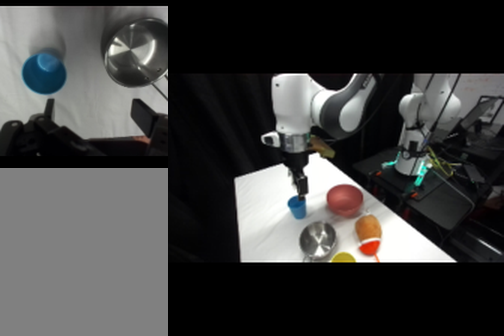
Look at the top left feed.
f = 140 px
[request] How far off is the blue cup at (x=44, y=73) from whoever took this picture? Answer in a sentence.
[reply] The blue cup at (x=44, y=73) appears at a camera distance of 32.6 centimeters.
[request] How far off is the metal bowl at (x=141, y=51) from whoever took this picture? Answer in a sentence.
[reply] The metal bowl at (x=141, y=51) appears at a camera distance of 33.0 centimeters.
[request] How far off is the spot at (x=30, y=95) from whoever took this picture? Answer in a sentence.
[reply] The spot at (x=30, y=95) appears at a camera distance of 35.6 centimeters.
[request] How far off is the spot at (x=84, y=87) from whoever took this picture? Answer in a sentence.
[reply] The spot at (x=84, y=87) appears at a camera distance of 35.8 centimeters.
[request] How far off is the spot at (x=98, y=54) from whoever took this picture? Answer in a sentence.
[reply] The spot at (x=98, y=54) appears at a camera distance of 32.5 centimeters.
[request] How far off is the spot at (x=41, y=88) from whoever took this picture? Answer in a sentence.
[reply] The spot at (x=41, y=88) appears at a camera distance of 28.6 centimeters.
